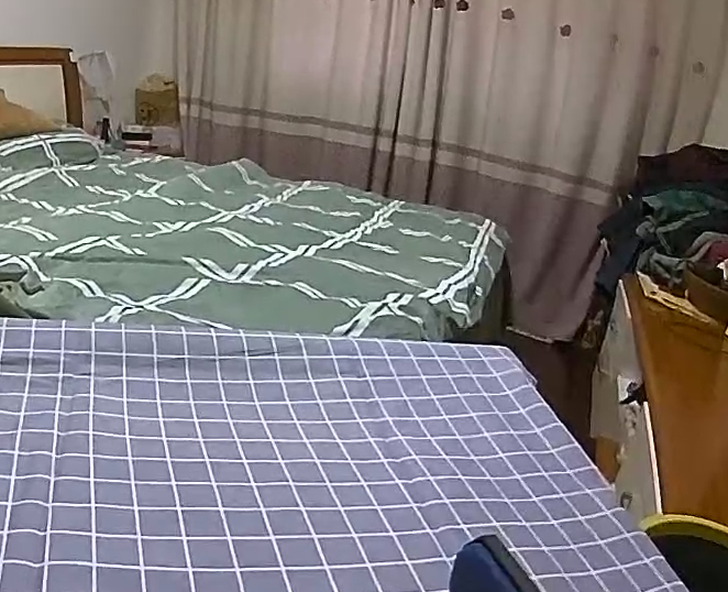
| the bed at (132, 244) distance to camera | 1.49 m |
| camera-to-spot at (679, 161) distance | 2.61 m |
| the spot at (539, 249) / the spot at (28, 81) distance | 2.52 m |
